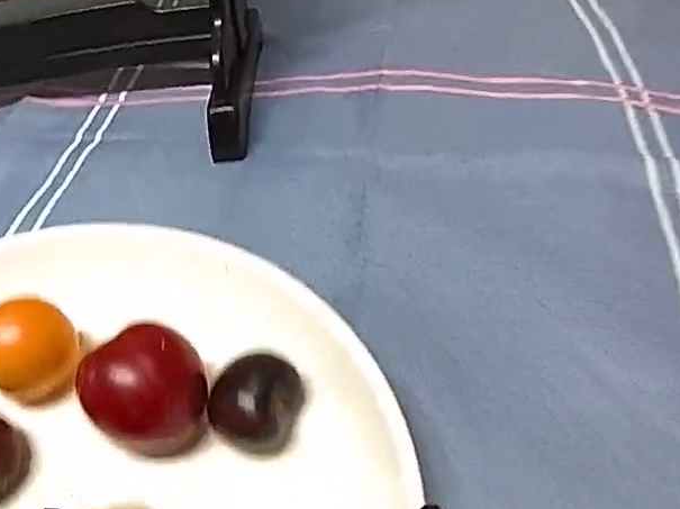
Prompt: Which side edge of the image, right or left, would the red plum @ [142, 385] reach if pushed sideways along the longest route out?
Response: right

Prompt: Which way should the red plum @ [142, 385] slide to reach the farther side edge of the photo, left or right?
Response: right

